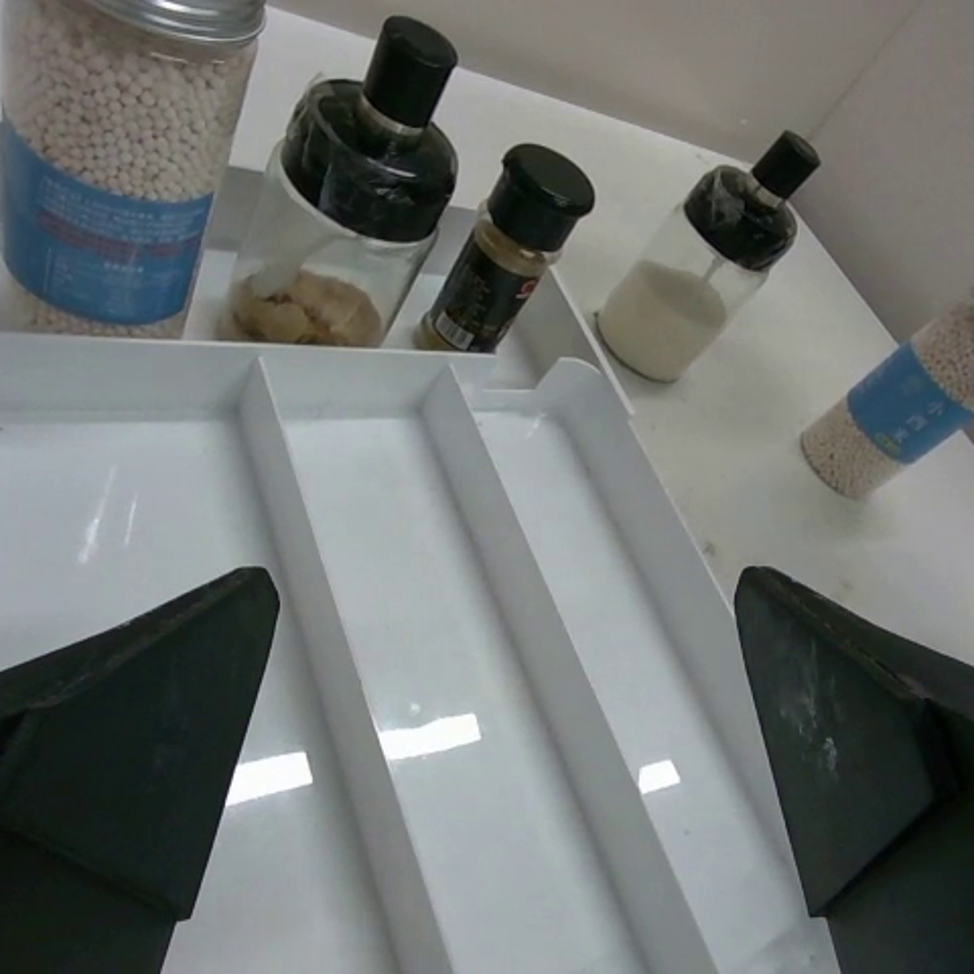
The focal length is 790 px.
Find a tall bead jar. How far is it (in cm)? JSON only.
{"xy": [114, 163], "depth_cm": 21.1}
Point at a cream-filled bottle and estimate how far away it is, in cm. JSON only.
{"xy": [703, 274], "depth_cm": 41.2}
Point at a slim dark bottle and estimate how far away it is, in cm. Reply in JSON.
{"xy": [502, 254], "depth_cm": 33.0}
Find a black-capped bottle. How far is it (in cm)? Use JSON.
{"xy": [348, 222], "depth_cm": 26.3}
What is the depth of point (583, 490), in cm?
37.5
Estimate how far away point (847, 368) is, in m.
0.619
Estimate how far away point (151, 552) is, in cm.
25.6
